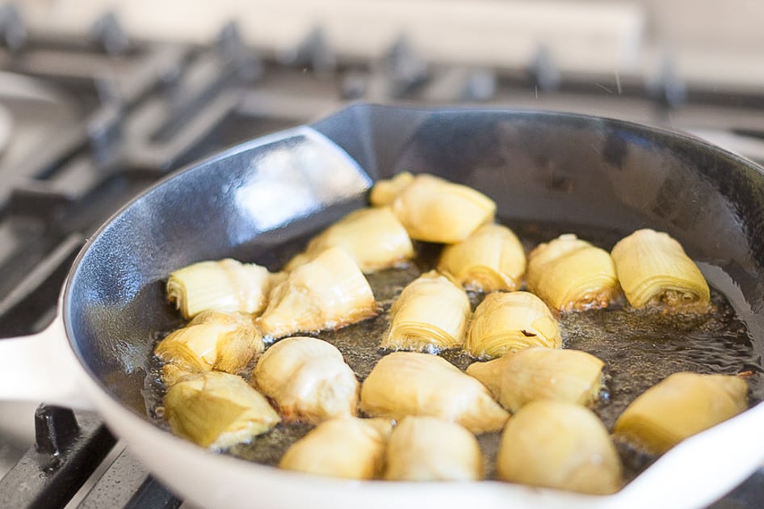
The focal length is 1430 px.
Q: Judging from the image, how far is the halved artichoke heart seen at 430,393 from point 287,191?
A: 158 mm
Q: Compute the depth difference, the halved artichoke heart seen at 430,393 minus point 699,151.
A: -83 mm
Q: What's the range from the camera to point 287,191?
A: 580 mm
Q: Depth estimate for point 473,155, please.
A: 596 mm
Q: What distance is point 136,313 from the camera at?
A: 513 mm
